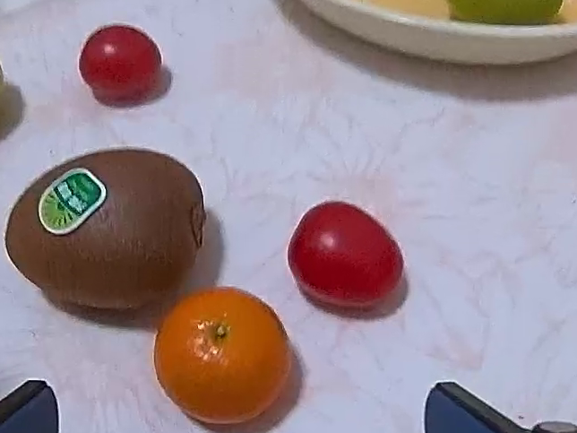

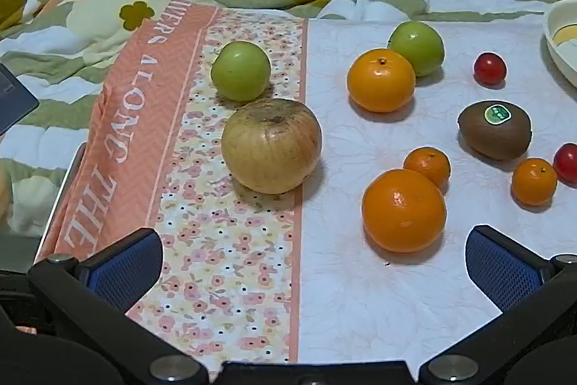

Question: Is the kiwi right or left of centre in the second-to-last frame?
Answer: left

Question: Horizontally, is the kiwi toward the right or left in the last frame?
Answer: right

